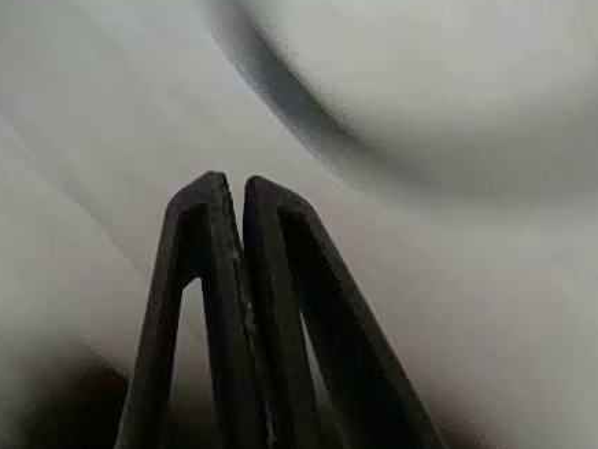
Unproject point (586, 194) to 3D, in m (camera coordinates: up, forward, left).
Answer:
(0.017, 0.524, -0.159)

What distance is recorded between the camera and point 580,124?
49.2 centimetres

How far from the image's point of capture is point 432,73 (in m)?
0.47

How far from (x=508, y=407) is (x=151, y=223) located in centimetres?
29.8

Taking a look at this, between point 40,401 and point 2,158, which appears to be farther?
point 40,401

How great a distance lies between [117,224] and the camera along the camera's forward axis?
0.56 m

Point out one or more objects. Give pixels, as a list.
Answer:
- hoop (279, 85)

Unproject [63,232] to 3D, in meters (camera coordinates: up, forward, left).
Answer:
(-0.005, 0.563, 0.155)

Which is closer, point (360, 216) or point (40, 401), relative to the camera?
point (360, 216)

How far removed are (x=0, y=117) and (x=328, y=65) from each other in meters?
0.19

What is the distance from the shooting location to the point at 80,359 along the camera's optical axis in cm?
64.6

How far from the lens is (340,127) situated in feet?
1.64

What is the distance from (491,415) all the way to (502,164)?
0.778ft

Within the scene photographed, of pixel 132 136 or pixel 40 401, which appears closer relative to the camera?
pixel 132 136

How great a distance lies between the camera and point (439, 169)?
0.52 metres

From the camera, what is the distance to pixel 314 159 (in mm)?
518

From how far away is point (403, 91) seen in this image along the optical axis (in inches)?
19.00

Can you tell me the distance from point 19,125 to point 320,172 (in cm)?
17.8
